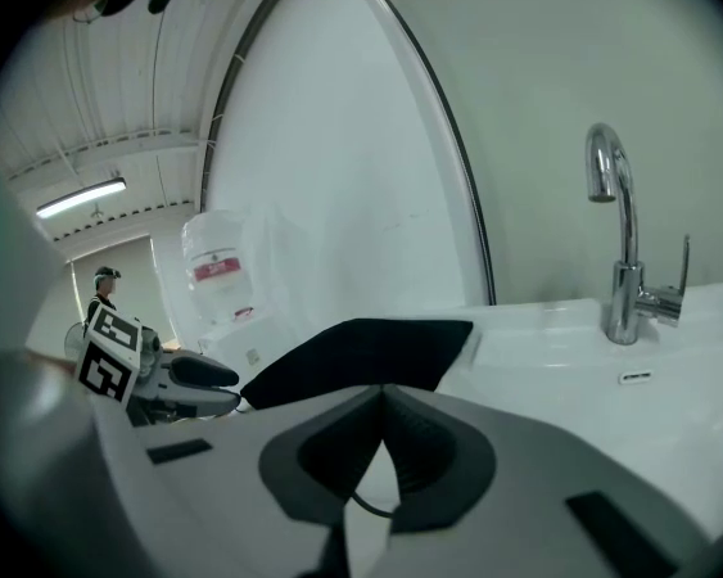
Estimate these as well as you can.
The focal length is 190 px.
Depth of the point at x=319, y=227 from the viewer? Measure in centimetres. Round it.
60 cm
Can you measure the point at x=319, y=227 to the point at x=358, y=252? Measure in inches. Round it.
8 in
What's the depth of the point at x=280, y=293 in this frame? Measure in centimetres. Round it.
97 cm
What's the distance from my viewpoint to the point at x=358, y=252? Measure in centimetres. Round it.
50 cm
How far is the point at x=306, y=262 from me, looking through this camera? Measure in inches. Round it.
28 in
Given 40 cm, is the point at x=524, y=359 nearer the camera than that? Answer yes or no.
yes
